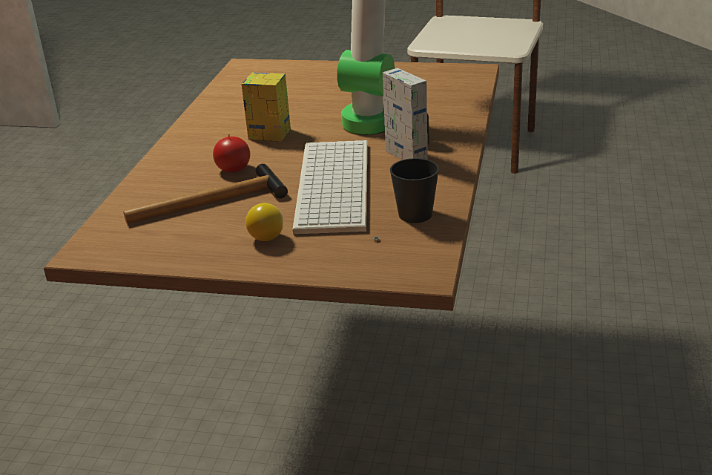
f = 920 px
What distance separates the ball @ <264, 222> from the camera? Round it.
1.6 m

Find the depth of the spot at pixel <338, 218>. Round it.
1.6 m

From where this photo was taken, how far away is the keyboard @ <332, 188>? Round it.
1.8 m

